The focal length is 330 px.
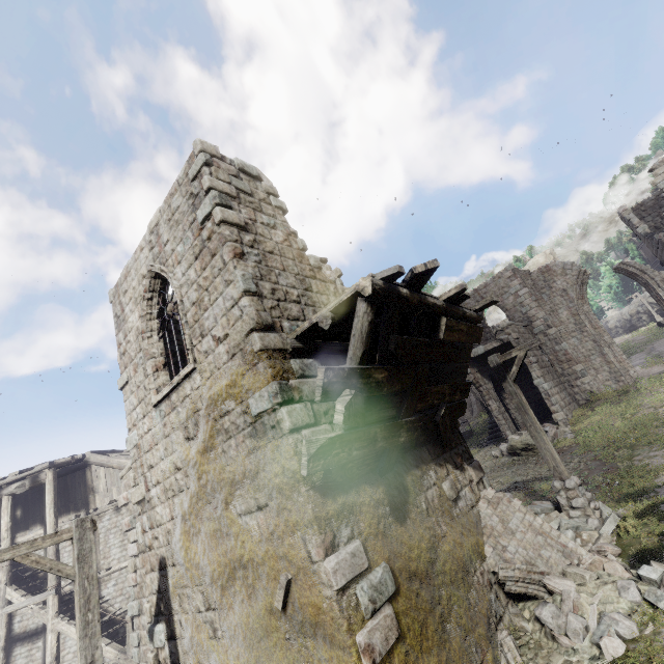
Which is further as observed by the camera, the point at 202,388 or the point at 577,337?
the point at 577,337

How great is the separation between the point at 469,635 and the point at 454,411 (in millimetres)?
4231

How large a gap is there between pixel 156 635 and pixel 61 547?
1514 centimetres

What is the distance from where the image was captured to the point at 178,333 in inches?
434

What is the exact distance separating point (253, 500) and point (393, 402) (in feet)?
9.25

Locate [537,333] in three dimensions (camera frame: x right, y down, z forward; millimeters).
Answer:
(14665, 111, 23641)

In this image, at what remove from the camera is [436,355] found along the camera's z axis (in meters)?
6.87

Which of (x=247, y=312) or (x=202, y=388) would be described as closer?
(x=247, y=312)

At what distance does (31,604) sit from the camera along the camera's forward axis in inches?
560

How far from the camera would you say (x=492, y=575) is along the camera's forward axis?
665cm

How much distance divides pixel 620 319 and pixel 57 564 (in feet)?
248

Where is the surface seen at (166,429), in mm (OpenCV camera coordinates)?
(-3680, 2157, 7383)

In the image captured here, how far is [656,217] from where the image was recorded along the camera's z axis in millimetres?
23938

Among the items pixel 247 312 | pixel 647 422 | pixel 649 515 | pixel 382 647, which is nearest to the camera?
pixel 382 647

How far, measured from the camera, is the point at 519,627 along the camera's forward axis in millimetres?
6137

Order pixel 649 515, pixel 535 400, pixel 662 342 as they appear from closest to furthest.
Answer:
pixel 649 515, pixel 535 400, pixel 662 342

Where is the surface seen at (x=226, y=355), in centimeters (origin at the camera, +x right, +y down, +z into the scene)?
(-191, 42, 602)

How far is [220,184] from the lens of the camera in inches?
273

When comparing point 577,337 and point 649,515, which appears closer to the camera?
point 649,515

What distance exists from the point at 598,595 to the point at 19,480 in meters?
23.6

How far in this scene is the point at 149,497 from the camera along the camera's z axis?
25.3 feet

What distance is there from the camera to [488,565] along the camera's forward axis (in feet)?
22.0

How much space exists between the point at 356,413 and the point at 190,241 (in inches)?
207
